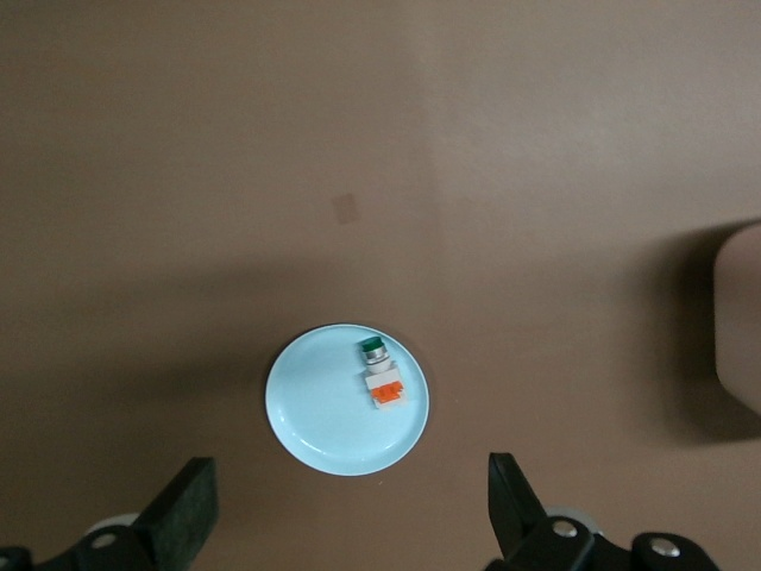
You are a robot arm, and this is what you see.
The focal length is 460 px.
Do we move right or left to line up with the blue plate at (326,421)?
Left
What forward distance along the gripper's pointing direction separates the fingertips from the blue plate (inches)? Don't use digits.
Fourteen inches
